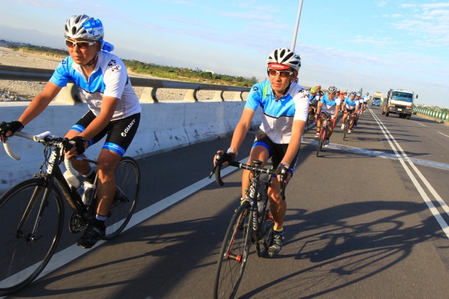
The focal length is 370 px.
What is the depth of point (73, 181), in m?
3.221
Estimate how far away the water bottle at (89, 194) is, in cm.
344.5
